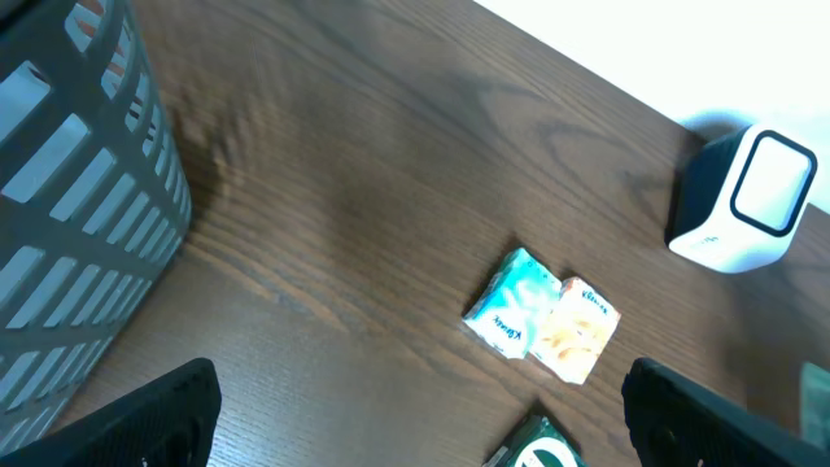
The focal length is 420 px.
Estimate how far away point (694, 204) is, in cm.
40.7
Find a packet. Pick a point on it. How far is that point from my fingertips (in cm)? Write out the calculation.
Where the fingertips would meet: pixel (413, 383), depth ≈ 9.5 cm
Packet: pixel (520, 297), depth ≈ 33.3 cm
Forward = object depth - fingertip depth = 33.3 - 9.5 = 23.8 cm
Right of the fingertips ≈ 8.2 cm
Down from the fingertips ≈ 1.6 cm
Total distance = sqrt(forward^2 + right^2 + down^2) = sqrt(23.8^2 + 8.2^2 + 1.6^2) = 25.2 cm
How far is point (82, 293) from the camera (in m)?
0.216
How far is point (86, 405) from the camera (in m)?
0.272
